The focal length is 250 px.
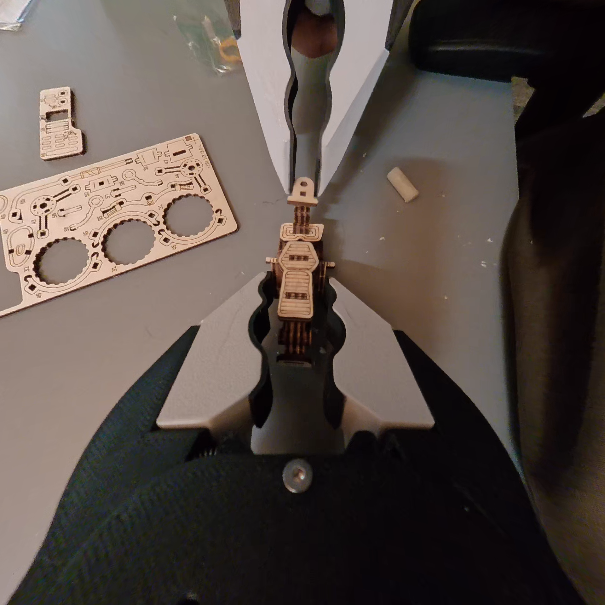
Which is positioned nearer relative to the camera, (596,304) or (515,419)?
(596,304)

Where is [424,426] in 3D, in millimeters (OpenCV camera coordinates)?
(30, 31, 63)

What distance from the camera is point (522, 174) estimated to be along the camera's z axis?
7.93 inches

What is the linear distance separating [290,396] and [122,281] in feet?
0.418

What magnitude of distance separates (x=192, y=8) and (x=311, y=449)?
0.377m

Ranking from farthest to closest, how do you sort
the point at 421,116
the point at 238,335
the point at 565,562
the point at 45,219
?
the point at 421,116, the point at 45,219, the point at 565,562, the point at 238,335

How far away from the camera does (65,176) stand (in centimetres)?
17.7

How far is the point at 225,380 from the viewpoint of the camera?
74 millimetres

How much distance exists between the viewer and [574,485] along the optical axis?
4.26 inches

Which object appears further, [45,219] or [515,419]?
[45,219]

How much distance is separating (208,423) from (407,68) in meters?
0.304

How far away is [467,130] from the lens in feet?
0.666

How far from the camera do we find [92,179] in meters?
0.177

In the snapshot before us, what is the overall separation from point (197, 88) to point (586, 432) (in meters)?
0.323

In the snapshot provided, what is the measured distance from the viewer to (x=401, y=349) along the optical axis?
3.38 inches

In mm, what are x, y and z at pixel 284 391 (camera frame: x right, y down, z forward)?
(-11, 51, 145)

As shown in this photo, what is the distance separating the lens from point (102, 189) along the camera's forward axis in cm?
17.6
